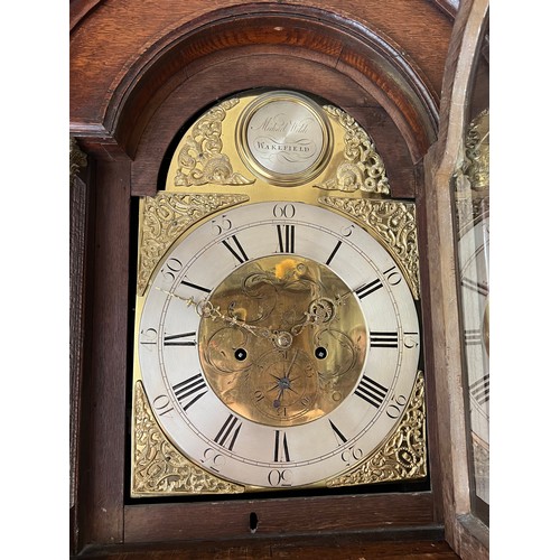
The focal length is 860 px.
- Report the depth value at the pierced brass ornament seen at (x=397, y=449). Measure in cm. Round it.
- 91 cm
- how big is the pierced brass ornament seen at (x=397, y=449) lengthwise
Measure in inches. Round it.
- 5 in
